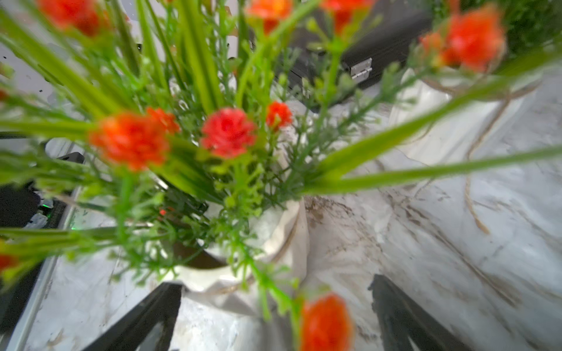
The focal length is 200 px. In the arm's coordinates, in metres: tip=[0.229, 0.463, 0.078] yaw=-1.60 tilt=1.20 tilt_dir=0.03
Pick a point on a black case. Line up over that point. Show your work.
Black case: pixel (367, 65)
Spot straight below the gripper: (289, 310)
Offset right in the picture ≈ 0.109 m
Offset up in the picture ≈ 0.229 m
Picture right, in the arm's axes = (cos(yaw), sin(yaw)) = (cos(-1.60), sin(-1.60)) = (-0.029, -1.000)
Picture up, in the arm's axes = (-sin(yaw), cos(yaw)) = (1.000, -0.029)
Move = offset right × picture right + offset up × picture up = 0.109 × (-0.029, -1.000) + 0.229 × (1.000, -0.029) = (0.226, -0.116) m
Goal = tip + move = (0.229, 0.463) + (0.226, -0.116) = (0.455, 0.347) m
Distance to move = √(0.226² + (-0.116)²) = 0.254 m
Lined up to begin with (within 0.02 m)? 0.254 ≥ 0.02, so no
